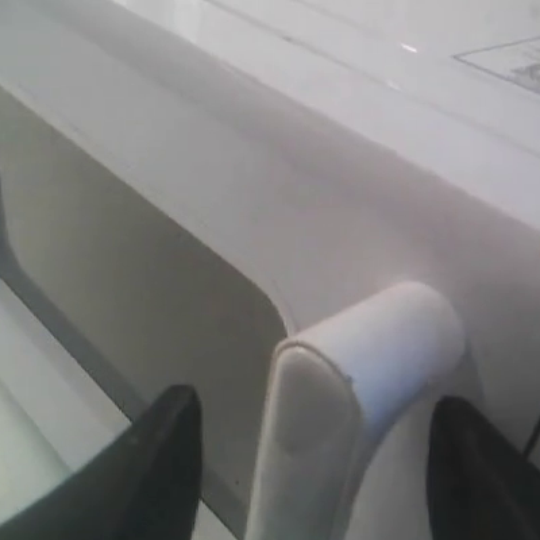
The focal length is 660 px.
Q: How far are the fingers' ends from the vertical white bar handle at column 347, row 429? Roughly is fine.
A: ~2 cm
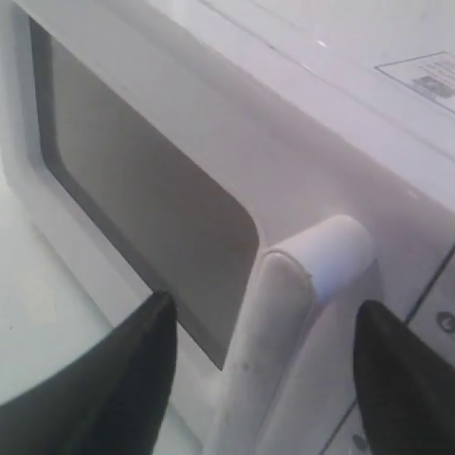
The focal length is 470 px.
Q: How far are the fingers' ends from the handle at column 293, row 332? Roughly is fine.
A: ~1 cm
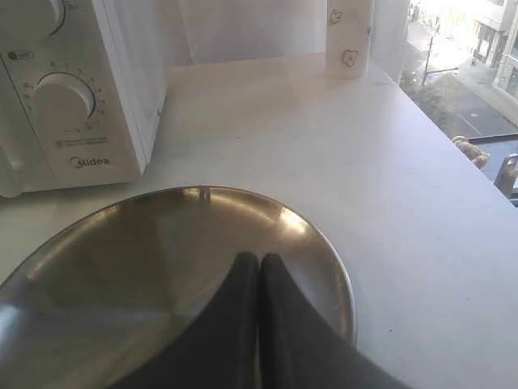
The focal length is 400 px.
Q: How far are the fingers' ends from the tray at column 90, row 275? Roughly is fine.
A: ~23 cm
